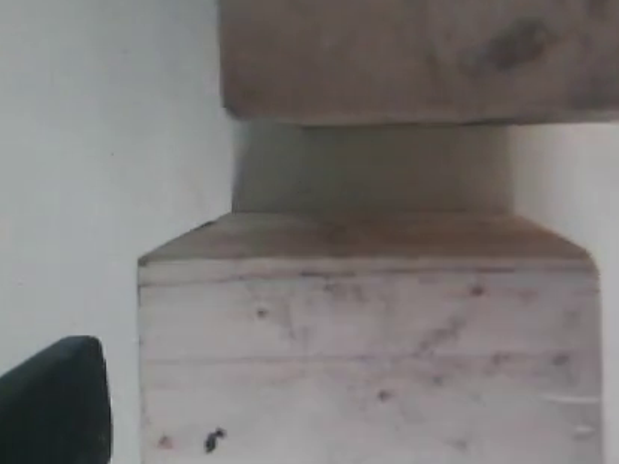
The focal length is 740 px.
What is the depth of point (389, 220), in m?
0.137
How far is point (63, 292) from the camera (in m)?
0.151
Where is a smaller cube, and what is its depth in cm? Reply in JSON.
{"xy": [367, 367], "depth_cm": 8.8}
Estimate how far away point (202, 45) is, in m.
0.148
